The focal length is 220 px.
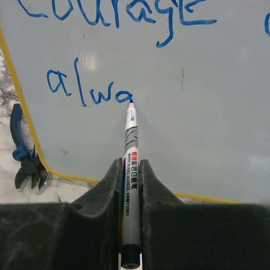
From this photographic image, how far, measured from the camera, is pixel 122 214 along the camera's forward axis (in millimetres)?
101

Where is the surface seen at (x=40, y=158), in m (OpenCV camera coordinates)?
(-0.112, 0.028, 0.265)

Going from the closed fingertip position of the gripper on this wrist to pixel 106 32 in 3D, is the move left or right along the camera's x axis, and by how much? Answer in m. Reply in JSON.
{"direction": "left", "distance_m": 0.021}

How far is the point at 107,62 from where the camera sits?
7.06 inches

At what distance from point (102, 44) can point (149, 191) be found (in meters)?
0.13

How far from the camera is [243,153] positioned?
7.93 inches

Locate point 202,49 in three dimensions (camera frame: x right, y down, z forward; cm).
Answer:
(4.9, -6.2, 15.7)

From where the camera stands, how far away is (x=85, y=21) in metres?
0.16

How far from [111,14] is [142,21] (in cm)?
2.4

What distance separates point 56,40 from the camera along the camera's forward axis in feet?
0.58

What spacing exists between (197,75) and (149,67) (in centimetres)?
3.7

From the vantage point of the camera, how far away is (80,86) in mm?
198

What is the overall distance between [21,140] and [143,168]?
9.70 inches

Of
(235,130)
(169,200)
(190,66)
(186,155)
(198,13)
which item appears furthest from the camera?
(186,155)

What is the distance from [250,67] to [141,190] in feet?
0.41

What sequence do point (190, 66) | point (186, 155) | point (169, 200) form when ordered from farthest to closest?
1. point (186, 155)
2. point (190, 66)
3. point (169, 200)

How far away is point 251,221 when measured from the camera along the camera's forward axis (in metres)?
0.03

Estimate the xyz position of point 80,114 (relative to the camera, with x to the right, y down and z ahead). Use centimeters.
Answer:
(-5.3, -1.9, 21.7)

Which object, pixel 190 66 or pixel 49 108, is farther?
pixel 49 108

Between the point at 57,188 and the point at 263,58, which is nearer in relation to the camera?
the point at 263,58

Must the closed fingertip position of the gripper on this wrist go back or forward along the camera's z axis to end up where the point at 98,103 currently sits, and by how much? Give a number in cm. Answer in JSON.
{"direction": "forward", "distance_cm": 5.5}

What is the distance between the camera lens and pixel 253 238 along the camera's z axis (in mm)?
30

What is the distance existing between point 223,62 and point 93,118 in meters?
0.12

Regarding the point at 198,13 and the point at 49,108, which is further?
the point at 49,108

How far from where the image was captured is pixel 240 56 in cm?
15.4

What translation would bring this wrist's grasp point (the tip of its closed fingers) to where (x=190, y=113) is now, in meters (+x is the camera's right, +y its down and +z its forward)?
(0.048, -0.039, 0.040)

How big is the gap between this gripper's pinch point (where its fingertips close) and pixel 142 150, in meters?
0.08
